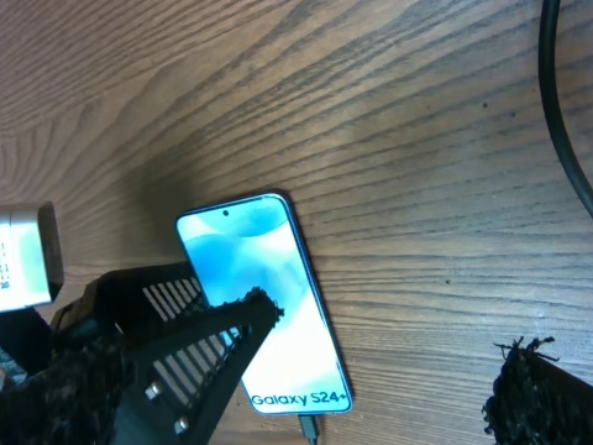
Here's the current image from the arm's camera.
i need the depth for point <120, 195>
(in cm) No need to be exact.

roughly 31 cm

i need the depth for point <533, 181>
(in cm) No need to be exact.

roughly 16 cm

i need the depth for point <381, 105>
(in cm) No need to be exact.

roughly 18 cm

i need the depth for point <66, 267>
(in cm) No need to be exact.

roughly 40 cm

